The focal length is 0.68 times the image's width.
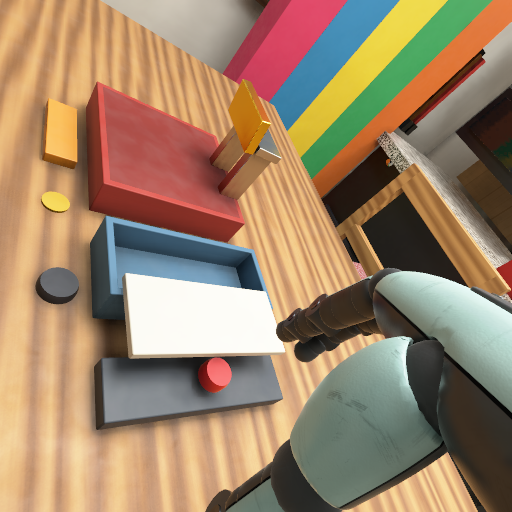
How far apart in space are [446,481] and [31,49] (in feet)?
3.782

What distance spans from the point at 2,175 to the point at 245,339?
395 mm

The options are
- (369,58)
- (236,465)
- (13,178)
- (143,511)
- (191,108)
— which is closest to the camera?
(143,511)

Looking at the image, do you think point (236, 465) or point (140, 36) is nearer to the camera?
point (236, 465)

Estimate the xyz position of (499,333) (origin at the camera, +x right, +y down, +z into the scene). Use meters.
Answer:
(0.044, 0.014, 0.064)

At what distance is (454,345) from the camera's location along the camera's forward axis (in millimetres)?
67

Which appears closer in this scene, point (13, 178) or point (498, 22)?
point (13, 178)

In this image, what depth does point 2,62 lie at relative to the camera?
602 mm

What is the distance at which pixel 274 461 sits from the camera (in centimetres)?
8.7

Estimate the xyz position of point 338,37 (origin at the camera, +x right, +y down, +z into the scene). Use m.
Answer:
(0.316, -0.837, 1.358)

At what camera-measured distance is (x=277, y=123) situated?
1309mm

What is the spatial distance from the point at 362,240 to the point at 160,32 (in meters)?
1.308

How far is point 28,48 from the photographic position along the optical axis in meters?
0.666

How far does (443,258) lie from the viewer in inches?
63.35

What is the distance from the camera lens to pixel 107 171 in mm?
516

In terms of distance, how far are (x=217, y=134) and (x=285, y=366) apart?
63.9 cm

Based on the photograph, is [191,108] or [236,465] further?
[191,108]

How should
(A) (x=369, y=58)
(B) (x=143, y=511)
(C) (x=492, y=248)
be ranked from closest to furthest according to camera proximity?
(B) (x=143, y=511), (A) (x=369, y=58), (C) (x=492, y=248)

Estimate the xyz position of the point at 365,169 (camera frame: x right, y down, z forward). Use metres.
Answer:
(0.620, -0.490, 2.007)

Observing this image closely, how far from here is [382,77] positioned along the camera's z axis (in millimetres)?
1562

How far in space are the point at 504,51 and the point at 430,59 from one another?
3.588 feet

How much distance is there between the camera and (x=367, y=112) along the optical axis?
5.584ft

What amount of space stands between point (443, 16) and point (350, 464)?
1812 millimetres
